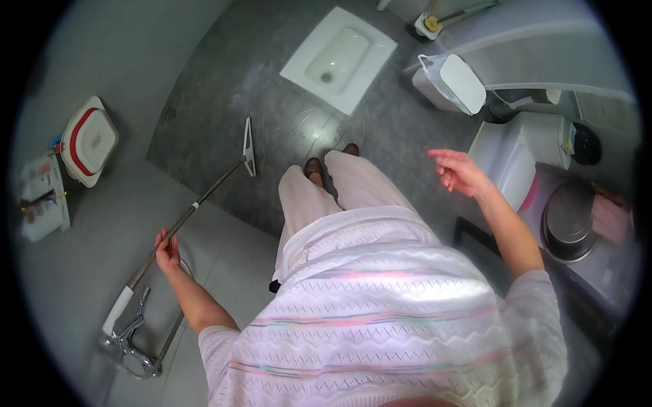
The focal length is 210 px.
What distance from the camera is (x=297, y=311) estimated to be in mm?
178

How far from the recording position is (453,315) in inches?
5.41

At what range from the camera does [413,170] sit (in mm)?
1180

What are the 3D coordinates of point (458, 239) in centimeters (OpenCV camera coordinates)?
(96.2, 31.9, 133.0)

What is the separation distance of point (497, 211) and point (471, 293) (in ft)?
0.683

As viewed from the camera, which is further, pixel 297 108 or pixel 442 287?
pixel 297 108

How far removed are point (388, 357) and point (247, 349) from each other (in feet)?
0.435

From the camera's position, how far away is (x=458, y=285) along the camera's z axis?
0.157 meters

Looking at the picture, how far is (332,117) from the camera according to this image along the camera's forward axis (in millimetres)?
1060

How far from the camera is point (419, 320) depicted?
140 millimetres

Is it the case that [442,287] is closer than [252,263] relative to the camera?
Yes

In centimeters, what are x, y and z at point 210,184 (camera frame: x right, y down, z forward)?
(-69.8, -6.9, 107.9)

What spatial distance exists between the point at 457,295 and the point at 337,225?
23.2cm

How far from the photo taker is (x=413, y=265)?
0.608ft

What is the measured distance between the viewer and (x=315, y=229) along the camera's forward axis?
37.6cm

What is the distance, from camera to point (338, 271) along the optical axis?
19.5 cm

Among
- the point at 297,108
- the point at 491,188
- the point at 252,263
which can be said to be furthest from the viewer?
the point at 297,108

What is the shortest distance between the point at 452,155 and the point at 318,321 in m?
0.379

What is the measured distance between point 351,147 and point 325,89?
36.2cm

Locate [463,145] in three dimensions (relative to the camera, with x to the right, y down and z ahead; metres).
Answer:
(0.850, -0.323, 1.110)

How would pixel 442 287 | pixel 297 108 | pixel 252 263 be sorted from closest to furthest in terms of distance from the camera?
pixel 442 287 < pixel 252 263 < pixel 297 108

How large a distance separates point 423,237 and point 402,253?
15.2cm
